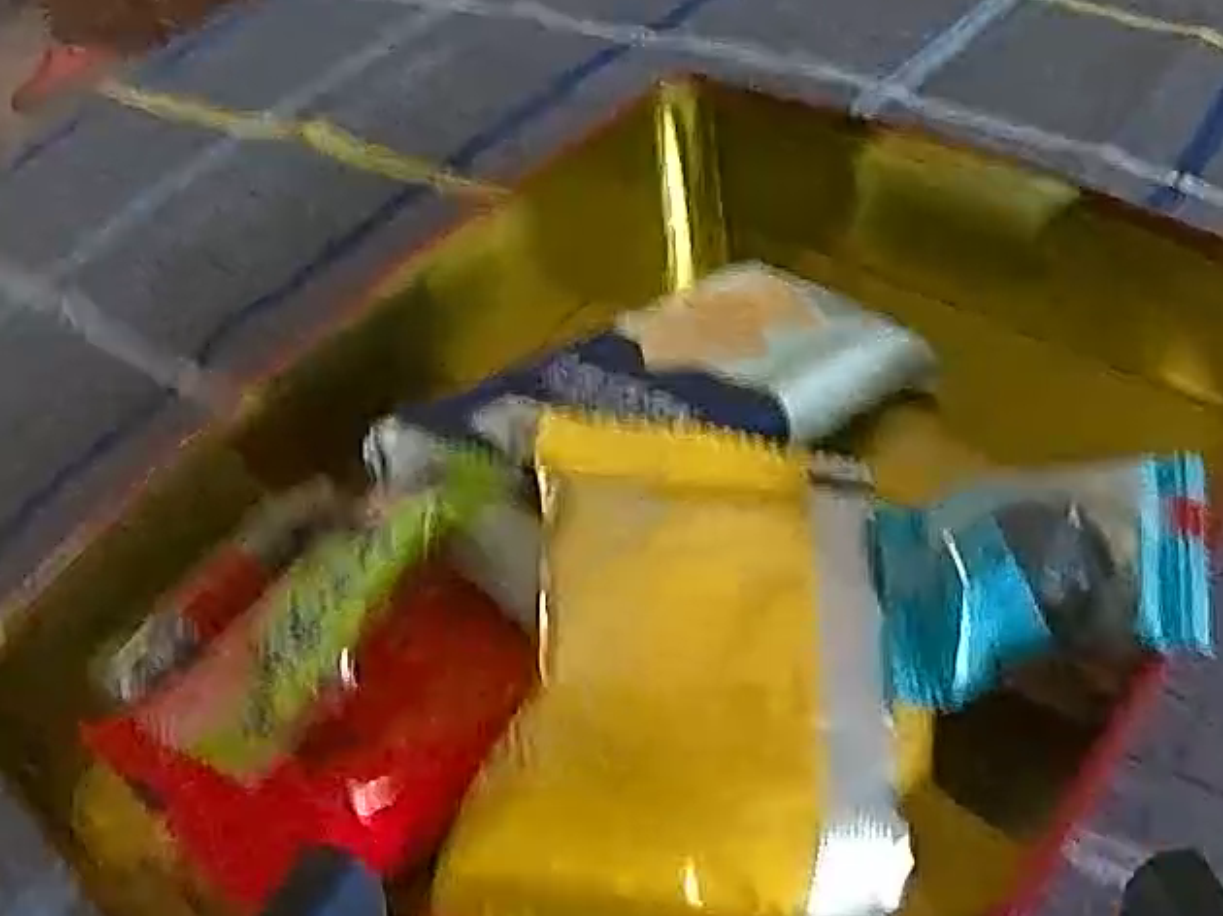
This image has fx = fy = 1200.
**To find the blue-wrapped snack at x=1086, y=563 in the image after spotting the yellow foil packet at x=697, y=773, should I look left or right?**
right

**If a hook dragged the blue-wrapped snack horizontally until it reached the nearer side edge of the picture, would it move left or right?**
right

